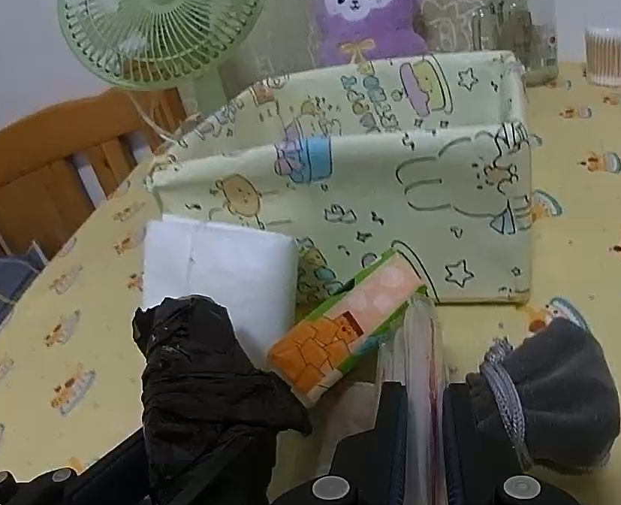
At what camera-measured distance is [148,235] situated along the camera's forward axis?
0.238 meters

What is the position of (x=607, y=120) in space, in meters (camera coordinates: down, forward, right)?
(-0.135, 0.367, 0.279)

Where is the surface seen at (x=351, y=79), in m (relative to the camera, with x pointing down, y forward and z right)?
(-0.128, 0.326, 0.025)

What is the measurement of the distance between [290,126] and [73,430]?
272mm

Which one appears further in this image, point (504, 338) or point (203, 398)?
point (504, 338)

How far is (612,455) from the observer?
13.8 centimetres

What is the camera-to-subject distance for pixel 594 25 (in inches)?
20.25

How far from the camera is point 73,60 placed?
2.422ft

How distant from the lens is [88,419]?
0.248 m

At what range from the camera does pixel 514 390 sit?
13.8 centimetres

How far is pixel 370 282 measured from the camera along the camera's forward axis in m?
0.184

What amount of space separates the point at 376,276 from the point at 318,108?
0.202m

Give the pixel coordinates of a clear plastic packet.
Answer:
[421, 359]

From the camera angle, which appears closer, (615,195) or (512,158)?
(512,158)

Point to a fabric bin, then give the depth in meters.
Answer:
(366, 195), 0.208 meters

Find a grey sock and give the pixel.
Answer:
(557,397)

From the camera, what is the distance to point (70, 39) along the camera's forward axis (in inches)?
15.34

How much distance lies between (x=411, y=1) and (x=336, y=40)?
107 millimetres

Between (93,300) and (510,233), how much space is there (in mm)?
326

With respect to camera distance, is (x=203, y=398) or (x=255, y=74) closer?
(x=203, y=398)
